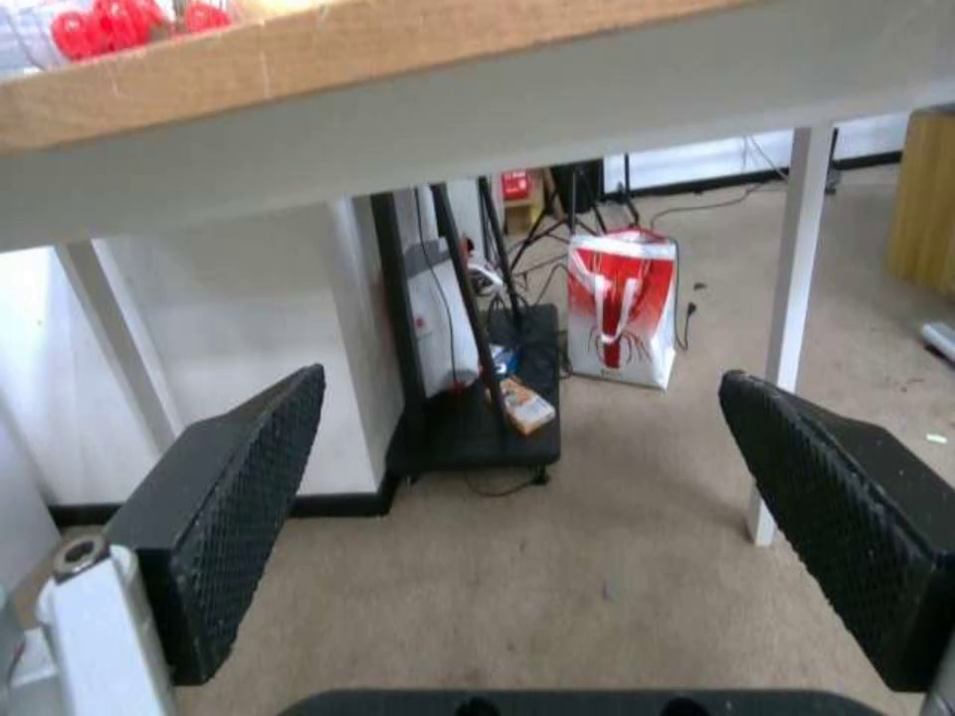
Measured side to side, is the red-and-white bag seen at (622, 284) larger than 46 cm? No.
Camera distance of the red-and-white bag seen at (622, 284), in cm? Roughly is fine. 126
